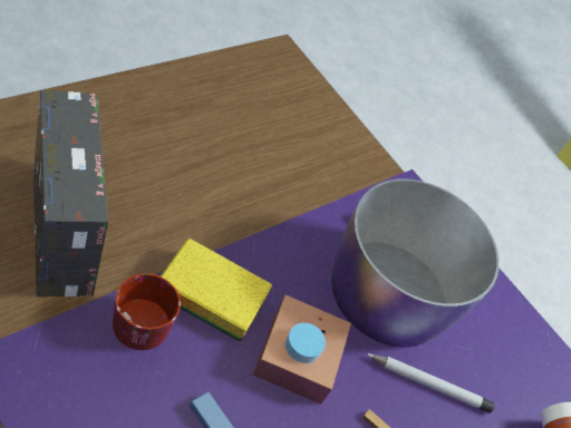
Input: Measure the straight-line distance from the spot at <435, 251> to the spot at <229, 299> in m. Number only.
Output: 0.26
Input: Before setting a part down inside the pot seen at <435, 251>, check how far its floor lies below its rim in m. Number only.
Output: 0.10
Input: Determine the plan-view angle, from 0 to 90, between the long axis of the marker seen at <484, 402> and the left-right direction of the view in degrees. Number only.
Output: 17
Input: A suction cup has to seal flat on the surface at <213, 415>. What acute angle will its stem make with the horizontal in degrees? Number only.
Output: 90
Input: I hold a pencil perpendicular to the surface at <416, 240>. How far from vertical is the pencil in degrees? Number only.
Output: 80
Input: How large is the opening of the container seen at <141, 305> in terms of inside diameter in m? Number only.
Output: 0.06
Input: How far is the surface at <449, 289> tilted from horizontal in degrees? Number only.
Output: 79
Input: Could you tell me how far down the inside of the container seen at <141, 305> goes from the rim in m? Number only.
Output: 0.04
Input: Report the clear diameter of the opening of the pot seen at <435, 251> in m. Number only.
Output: 0.15
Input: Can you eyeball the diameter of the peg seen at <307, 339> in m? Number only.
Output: 0.04
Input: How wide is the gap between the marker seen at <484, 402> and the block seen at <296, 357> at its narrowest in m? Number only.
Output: 0.03
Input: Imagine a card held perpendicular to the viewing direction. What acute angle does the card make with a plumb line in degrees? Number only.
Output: 48
